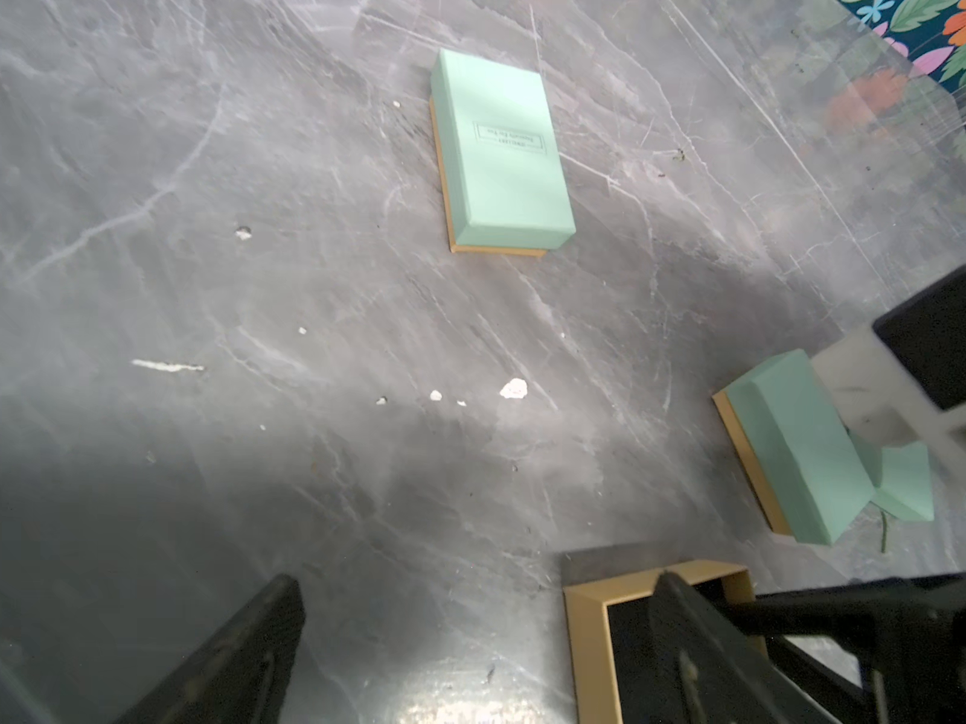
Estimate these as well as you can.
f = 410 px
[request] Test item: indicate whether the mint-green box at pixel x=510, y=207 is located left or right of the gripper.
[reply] right
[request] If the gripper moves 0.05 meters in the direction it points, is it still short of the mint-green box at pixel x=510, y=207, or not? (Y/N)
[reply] Y
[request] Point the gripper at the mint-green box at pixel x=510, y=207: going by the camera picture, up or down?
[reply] up
